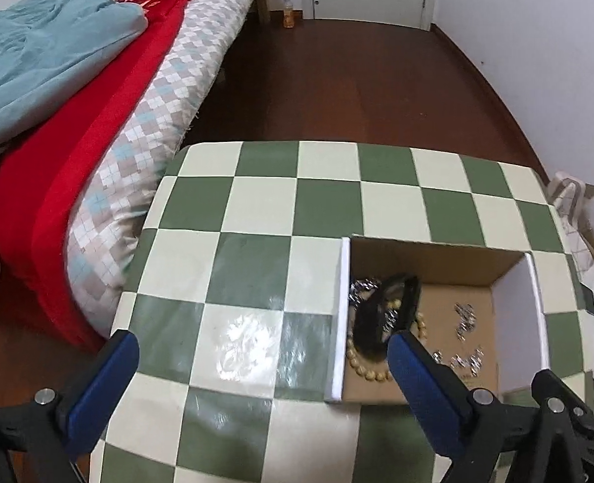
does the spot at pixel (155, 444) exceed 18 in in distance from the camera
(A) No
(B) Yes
(A) No
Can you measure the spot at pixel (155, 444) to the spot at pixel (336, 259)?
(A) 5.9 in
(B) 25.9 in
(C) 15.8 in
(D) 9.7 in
(D) 9.7 in
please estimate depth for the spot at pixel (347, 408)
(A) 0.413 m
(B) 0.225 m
(B) 0.225 m
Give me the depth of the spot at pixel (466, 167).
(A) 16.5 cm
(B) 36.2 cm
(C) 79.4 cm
(B) 36.2 cm
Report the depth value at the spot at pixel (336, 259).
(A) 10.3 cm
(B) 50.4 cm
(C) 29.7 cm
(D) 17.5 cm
(C) 29.7 cm
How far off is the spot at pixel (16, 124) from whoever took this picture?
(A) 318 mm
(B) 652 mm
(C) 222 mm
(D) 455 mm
(A) 318 mm
